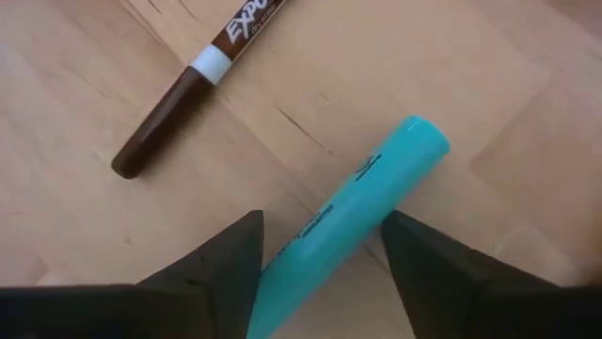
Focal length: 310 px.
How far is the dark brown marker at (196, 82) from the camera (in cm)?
11.3
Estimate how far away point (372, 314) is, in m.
0.107
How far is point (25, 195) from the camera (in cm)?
11.8
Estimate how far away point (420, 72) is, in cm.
11.2
